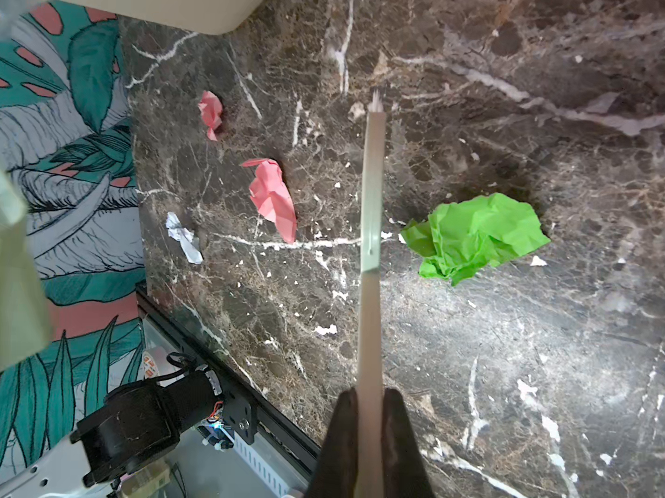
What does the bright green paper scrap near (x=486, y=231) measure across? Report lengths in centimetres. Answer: Something like 3.9 centimetres.
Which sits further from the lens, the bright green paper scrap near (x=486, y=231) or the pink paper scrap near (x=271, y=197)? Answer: The pink paper scrap is the farther one.
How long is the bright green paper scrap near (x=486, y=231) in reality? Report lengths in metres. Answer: Probably 0.072 metres.
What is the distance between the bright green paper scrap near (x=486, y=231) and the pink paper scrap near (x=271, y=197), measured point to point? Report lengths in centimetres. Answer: Roughly 20.8 centimetres.
